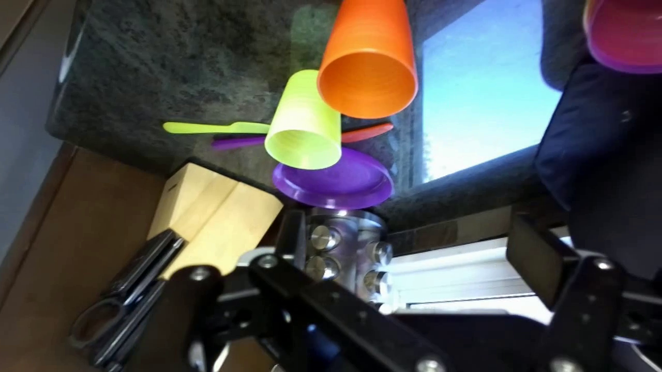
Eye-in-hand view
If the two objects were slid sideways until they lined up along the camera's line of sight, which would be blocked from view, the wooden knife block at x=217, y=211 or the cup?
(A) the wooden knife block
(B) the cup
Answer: (A) the wooden knife block
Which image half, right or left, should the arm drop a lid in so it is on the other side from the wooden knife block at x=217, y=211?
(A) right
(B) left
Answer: (A) right
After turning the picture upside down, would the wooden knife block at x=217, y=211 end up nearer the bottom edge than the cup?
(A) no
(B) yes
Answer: (A) no
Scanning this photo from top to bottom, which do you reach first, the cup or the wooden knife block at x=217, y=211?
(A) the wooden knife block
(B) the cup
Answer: (B) the cup
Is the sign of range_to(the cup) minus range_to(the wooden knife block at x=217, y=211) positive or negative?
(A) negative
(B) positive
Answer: (A) negative
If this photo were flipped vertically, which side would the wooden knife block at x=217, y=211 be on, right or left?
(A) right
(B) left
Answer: (B) left
